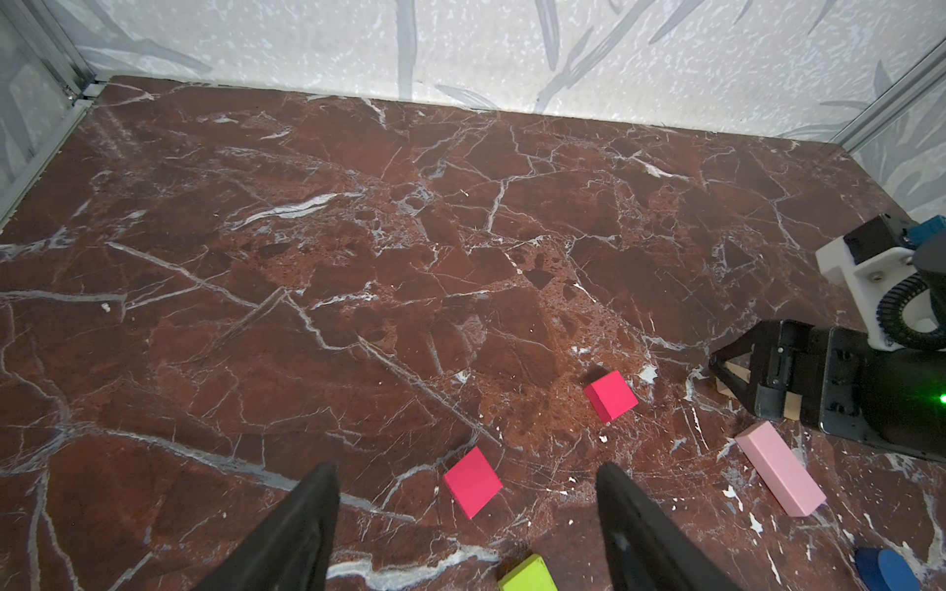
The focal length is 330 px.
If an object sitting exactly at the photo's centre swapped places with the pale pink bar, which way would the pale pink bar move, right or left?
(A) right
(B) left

B

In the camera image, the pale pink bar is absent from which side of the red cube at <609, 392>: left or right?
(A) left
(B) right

A

